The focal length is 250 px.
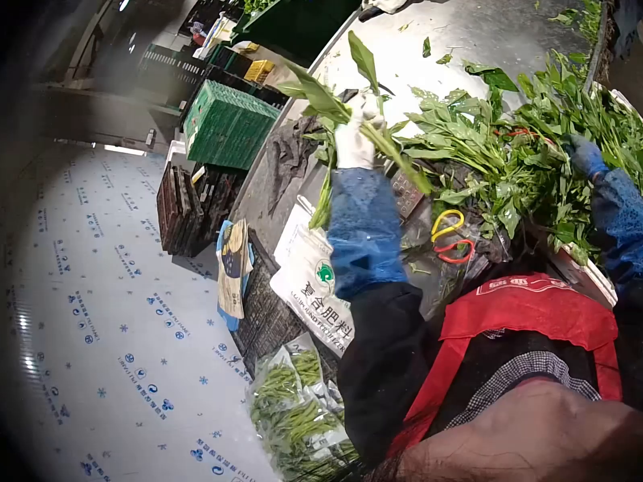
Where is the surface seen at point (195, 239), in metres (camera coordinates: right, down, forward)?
(-0.964, -0.008, 1.723)

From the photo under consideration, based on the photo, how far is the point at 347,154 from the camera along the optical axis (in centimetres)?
40.4

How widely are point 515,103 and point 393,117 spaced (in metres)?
0.413

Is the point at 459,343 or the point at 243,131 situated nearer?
the point at 459,343

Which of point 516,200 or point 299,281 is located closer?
point 516,200

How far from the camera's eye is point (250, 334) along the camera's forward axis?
1201mm

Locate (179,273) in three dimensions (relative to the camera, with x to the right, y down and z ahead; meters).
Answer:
(-1.079, 0.245, 1.637)

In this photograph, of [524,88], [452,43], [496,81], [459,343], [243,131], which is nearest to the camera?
[459,343]

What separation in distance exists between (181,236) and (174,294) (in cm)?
41.7

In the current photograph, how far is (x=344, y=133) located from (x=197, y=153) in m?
1.227

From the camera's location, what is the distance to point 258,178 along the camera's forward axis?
1.269 meters

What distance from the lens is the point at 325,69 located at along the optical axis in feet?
3.189

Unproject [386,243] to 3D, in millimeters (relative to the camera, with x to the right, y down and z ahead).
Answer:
(105, 3, 393)

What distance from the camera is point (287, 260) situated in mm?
1056

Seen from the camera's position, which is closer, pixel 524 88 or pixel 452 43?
pixel 524 88

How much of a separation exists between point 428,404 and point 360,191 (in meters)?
0.315

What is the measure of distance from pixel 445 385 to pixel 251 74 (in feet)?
13.158

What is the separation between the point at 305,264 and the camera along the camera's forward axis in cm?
99.3

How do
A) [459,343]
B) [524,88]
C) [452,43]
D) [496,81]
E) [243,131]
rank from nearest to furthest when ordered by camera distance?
[459,343] < [524,88] < [496,81] < [452,43] < [243,131]

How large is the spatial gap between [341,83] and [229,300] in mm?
1270

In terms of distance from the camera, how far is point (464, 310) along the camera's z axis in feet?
0.883

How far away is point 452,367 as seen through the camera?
0.202 m

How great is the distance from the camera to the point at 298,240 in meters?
1.022
